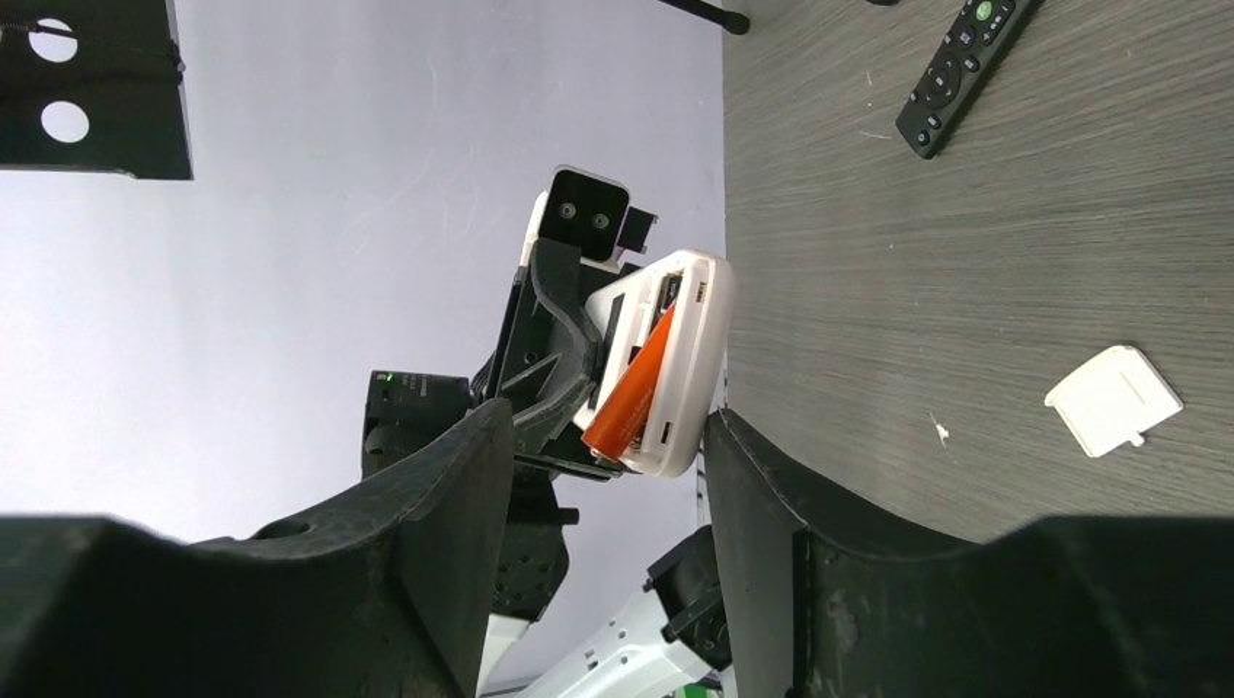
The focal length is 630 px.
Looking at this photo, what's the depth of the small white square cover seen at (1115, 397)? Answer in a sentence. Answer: The small white square cover seen at (1115, 397) is at a depth of 282 millimeters.
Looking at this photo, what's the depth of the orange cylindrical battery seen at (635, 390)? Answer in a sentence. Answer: The orange cylindrical battery seen at (635, 390) is at a depth of 146 millimeters.
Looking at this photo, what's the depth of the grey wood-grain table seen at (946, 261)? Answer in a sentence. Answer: The grey wood-grain table seen at (946, 261) is at a depth of 379 millimeters.
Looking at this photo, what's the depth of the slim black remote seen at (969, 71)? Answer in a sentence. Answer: The slim black remote seen at (969, 71) is at a depth of 337 millimeters.
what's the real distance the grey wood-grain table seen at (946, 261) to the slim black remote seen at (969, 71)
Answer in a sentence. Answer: The grey wood-grain table seen at (946, 261) and the slim black remote seen at (969, 71) sit about 105 millimeters from each other.
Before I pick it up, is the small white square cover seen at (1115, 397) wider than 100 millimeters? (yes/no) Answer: No.
